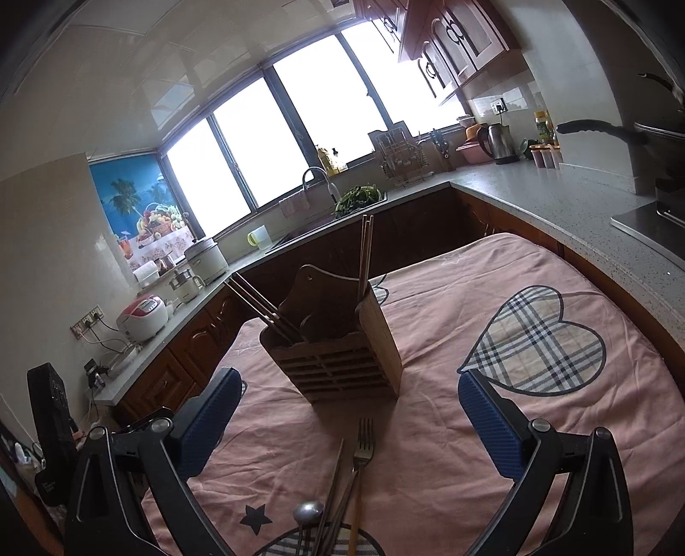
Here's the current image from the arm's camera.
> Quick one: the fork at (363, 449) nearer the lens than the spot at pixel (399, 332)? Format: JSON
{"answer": true}
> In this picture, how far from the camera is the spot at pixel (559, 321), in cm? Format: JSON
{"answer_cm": 26.5}
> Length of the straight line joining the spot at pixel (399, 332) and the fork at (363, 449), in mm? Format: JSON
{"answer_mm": 215}
